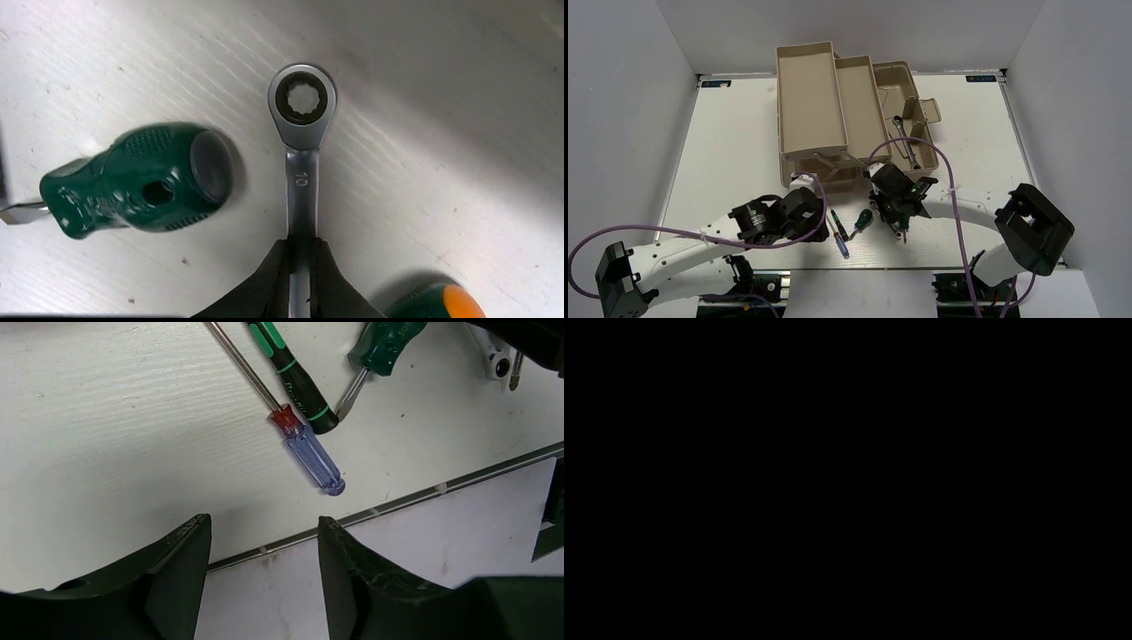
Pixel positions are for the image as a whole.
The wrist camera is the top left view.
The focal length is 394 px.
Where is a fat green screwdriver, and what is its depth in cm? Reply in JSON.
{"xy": [139, 181], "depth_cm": 11.1}
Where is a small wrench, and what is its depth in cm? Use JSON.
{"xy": [302, 161], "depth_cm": 13.4}
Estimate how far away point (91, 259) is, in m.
0.162
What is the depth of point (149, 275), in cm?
16.3
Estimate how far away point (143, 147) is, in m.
0.112
